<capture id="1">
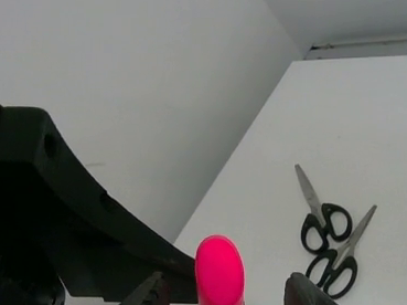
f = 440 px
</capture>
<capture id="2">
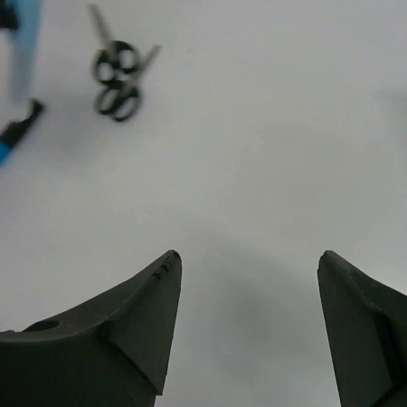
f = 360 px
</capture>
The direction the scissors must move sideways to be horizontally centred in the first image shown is left.
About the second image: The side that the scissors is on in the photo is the left.
